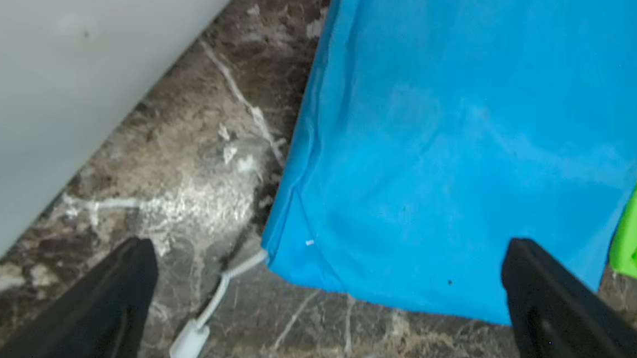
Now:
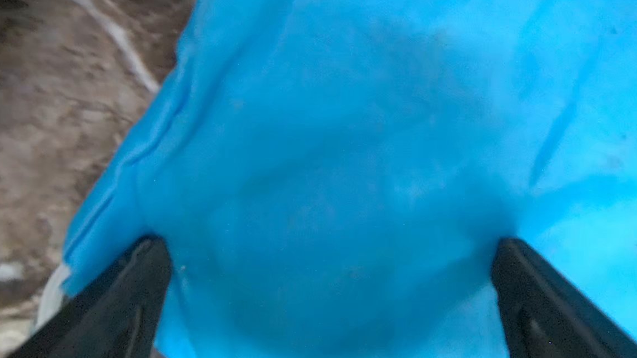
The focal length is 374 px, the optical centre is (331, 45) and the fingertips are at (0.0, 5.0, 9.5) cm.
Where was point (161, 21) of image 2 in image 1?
[246, 64]
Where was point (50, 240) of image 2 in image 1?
[181, 183]
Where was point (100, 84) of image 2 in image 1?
[215, 96]
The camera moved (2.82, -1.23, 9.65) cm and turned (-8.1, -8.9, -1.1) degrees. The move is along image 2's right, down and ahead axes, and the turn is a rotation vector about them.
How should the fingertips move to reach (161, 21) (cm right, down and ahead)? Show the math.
Match in image 1: (246, 64)
Lens distortion: small
With the camera's turn undone = (246, 64) rotated by (8.1, 8.9, 1.1) degrees = (306, 10)
Disparity in x = 306 - 161 = 145 px
Pixels from centre = 306 - 331 = -25 px
Depth = (focal length · move right - pixels from centre · move ahead) / disparity = (374 · 2.82 - (-25) · 9.65) / 145 = (1054.68 - (-241.25)) / 145 = 1295.93 / 145 = 8.9 cm
Right of the camera = (x - centre x) · depth / focal length = (161 - 331) · 8.9 / 374 = -4.0 cm
Down from the camera = (y - centre y) · depth / focal length = (21 - 45) · 8.9 / 374 = -0.6 cm
Offset = (right, down, depth) - fingertips = (-4.0, -0.6, 8.9) - (0.0, 5.0, 9.5) = (-4.0, -5.6, -0.6) cm
Between the fingers? no
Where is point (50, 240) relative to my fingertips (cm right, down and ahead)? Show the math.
Match in image 1: (181, 183)
Lens distortion: small
With the camera's turn undone = (181, 183) rotated by (8.1, 8.9, 1.1) degrees = (248, 118)
Disparity in x = 248 - 50 = 198 px
Pixels from centre = 248 - 331 = -83 px
Depth = (focal length · move right - pixels from centre · move ahead) / disparity = (374 · 2.82 - (-83) · 9.65) / 198 = (1054.68 - (-800.95)) / 198 = 1855.63 / 198 = 9.4 cm
Right of the camera ≈ -7.0 cm
Down from the camera ≈ 4.6 cm
Offset = (right, down, depth) - fingertips = (-7.0, 4.6, 9.4) - (0.0, 5.0, 9.5) = (-7.0, -0.4, -0.1) cm
Between the fingers? no
